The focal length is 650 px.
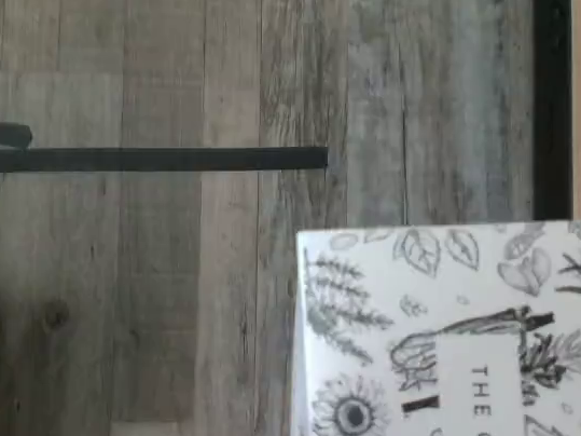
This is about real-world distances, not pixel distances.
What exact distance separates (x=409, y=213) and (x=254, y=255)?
0.130m

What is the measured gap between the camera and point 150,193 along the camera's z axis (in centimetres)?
52.7

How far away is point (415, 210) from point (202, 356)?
20.8 cm

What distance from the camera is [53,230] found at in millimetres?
521

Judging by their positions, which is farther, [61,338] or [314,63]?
[314,63]

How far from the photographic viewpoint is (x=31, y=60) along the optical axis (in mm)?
539

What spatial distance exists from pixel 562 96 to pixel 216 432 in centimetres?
37.8

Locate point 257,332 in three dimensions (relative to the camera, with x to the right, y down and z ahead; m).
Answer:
(-0.027, 0.091, 0.513)

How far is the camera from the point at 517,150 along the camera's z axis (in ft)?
1.774

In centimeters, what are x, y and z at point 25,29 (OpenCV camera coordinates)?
(-21.7, -15.3, 54.3)

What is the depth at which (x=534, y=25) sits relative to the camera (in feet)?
1.820

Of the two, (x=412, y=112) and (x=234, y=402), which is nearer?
(x=234, y=402)

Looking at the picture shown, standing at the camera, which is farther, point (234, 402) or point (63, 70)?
point (63, 70)

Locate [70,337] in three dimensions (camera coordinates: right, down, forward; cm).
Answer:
(-17.3, 9.4, 50.9)

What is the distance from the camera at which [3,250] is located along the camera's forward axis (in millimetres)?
517

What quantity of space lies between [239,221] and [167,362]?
125mm

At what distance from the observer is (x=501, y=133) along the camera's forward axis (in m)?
0.542

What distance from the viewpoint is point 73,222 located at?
20.55 inches

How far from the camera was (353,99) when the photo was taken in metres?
0.542

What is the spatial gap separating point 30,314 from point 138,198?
124 millimetres

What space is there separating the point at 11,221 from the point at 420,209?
1.079ft
